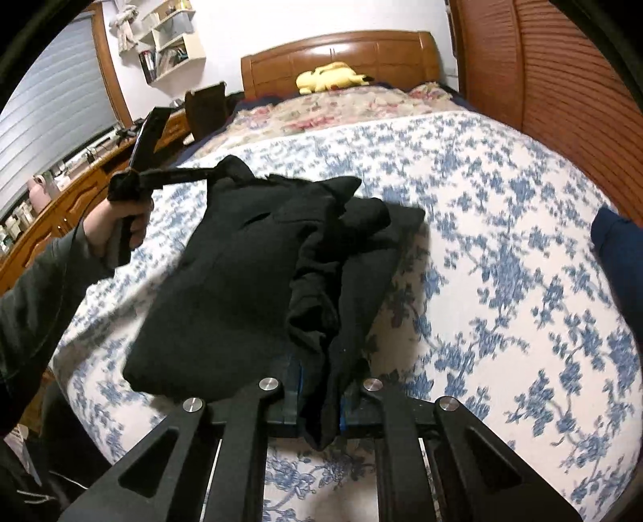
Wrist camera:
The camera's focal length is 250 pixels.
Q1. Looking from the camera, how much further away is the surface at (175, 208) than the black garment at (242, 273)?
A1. Approximately 0.314 metres

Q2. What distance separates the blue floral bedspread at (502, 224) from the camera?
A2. Approximately 0.250 metres

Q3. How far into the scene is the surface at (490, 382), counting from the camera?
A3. Approximately 0.134 metres

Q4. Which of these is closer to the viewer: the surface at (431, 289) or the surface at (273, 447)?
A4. The surface at (273, 447)

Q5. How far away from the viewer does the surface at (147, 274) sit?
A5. Approximately 0.313 metres

